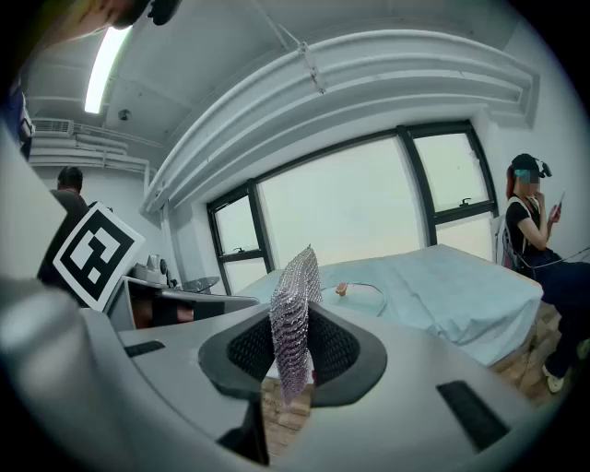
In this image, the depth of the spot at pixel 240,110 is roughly 0.81 m.
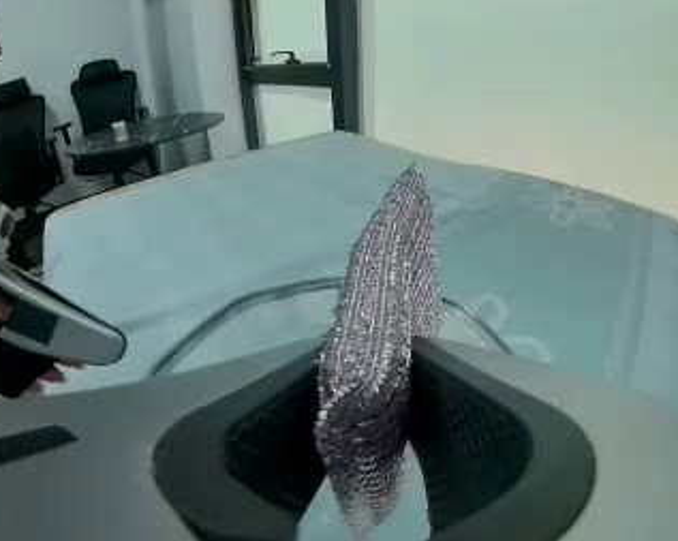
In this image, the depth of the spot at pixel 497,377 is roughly 0.08 m.
